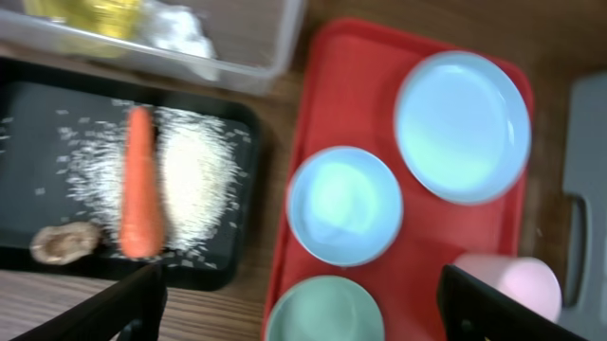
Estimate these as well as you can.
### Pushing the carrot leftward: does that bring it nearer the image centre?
no

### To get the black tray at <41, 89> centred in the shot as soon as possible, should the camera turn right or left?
left

